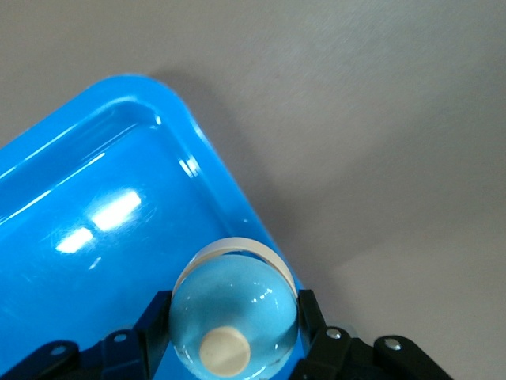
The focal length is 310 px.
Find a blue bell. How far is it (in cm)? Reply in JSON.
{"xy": [233, 315], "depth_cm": 12.0}
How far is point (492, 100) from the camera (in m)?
0.189
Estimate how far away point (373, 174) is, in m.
0.197
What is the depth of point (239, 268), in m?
0.130
